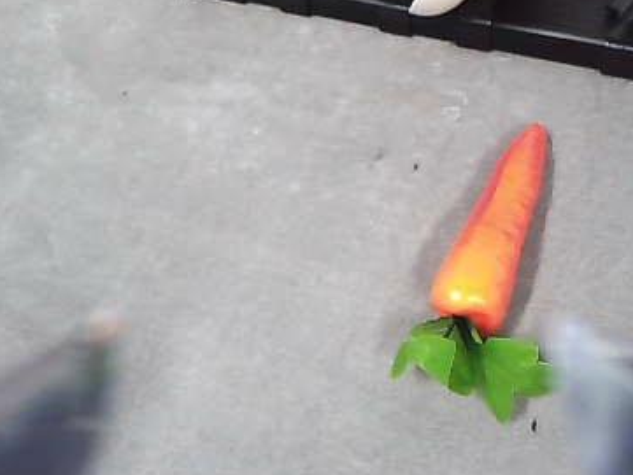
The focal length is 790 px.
### to reach the orange carrot seen at [493, 233] do the jaws go right?
Yes.

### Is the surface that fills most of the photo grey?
Yes, the surface is grey.

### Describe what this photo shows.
An orange carrot with green leaves, which looks like a toy, lies on a plain grey surface. A black object with a raised edge runs along the top right, with part of something pale on it. Blurry gripper fingers show at the lower left and lower right.

